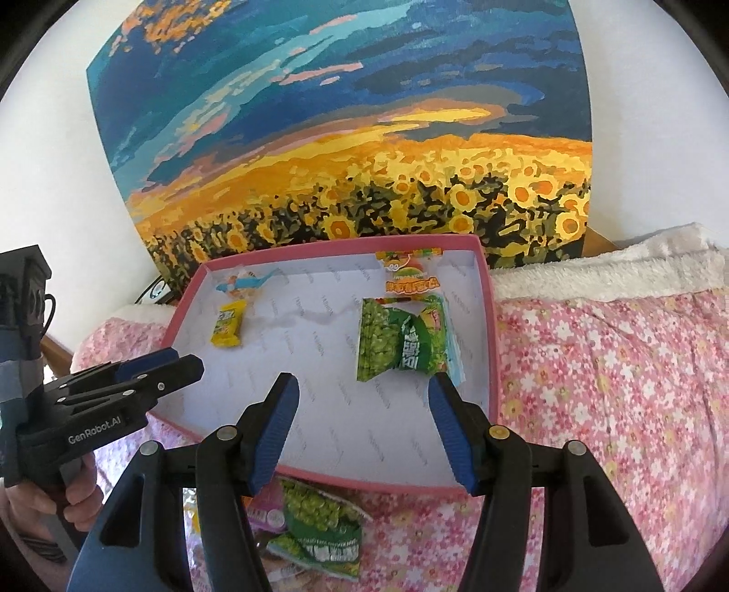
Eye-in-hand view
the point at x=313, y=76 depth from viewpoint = 14.8 cm
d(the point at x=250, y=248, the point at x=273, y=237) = 3.2 cm
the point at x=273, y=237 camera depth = 24.6 cm
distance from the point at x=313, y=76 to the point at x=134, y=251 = 38.5 cm
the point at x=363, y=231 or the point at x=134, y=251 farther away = the point at x=134, y=251
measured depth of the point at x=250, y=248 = 25.9 cm
